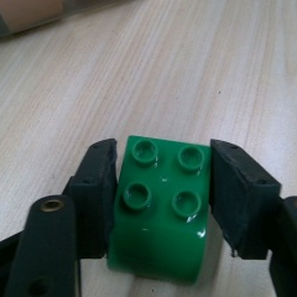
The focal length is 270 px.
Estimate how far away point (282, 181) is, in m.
0.113
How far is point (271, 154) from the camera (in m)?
0.119
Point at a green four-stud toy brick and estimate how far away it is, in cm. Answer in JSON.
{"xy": [161, 207], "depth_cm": 8.4}
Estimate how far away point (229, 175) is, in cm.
8.0
